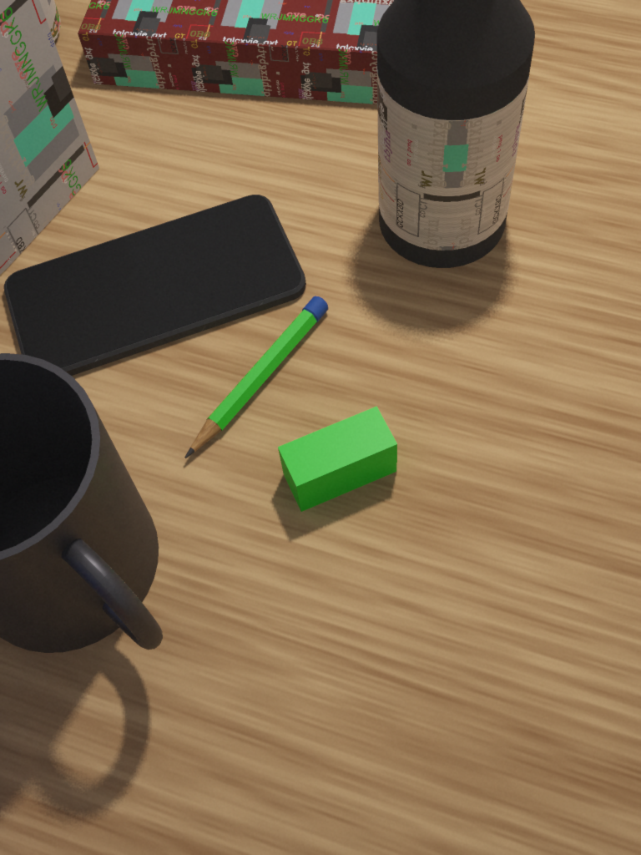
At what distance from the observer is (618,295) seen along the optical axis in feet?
1.68

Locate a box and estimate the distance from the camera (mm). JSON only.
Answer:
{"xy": [237, 46], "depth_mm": 563}

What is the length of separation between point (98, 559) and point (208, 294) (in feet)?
0.65

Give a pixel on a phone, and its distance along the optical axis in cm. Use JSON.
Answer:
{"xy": [154, 285], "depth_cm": 52.1}

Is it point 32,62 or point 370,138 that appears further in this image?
point 370,138

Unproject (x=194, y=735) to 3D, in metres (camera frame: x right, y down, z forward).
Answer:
(-0.053, 0.129, 0.417)

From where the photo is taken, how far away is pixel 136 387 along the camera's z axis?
50.1cm

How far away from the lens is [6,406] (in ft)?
1.36

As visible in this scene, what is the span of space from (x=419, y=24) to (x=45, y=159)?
222 mm

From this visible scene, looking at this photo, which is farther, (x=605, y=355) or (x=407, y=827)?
(x=605, y=355)

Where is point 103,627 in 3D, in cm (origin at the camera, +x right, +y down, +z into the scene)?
(-9.4, 8.7, 43.1)

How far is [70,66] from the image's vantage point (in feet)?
2.02

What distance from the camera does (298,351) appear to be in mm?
506

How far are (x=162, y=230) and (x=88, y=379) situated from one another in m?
0.09

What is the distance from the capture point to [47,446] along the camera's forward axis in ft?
1.47

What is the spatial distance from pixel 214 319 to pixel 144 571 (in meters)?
0.14

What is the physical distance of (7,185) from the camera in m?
0.51

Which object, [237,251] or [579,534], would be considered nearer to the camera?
[579,534]

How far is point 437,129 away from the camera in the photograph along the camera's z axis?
1.443 feet
